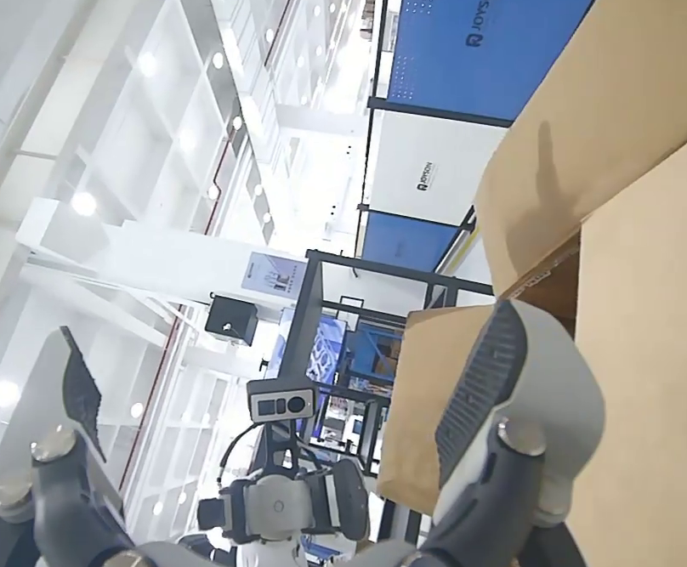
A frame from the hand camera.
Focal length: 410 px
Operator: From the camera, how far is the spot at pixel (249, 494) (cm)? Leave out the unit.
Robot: 32.4
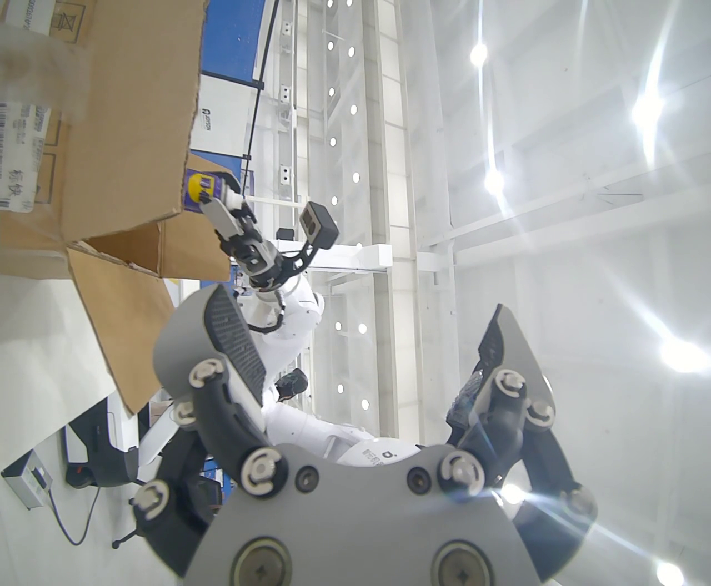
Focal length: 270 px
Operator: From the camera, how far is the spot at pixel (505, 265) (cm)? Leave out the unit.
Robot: 355.6
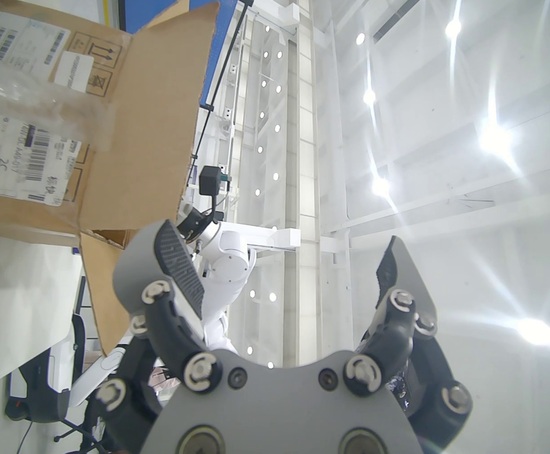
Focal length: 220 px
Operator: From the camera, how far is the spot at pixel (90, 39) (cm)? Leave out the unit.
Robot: 20.3
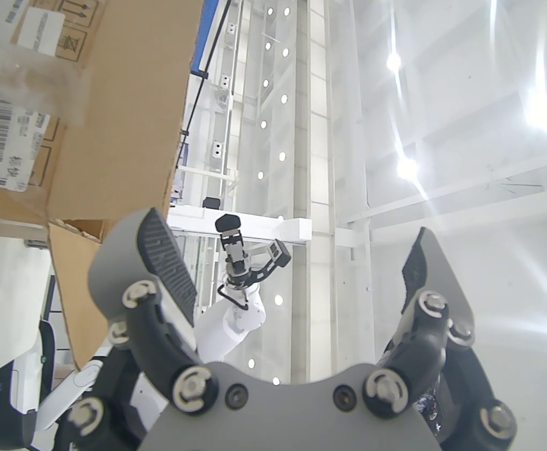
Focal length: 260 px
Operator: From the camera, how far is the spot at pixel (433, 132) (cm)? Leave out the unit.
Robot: 337.4
